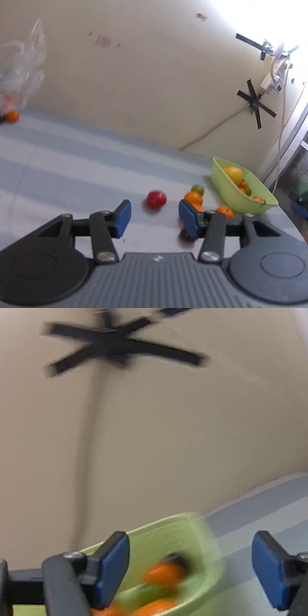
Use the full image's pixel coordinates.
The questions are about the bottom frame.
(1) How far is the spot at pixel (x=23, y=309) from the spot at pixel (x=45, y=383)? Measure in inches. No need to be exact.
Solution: Approx. 4 inches
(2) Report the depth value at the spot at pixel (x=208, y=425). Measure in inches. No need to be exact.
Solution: Approx. 19 inches
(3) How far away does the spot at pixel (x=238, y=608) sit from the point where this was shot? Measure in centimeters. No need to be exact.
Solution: Approx. 25 centimeters
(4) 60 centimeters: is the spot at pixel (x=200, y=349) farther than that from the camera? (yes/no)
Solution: No
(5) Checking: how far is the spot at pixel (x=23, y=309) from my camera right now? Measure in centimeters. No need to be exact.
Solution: Approx. 45 centimeters
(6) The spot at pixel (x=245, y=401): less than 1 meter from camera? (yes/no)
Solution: Yes
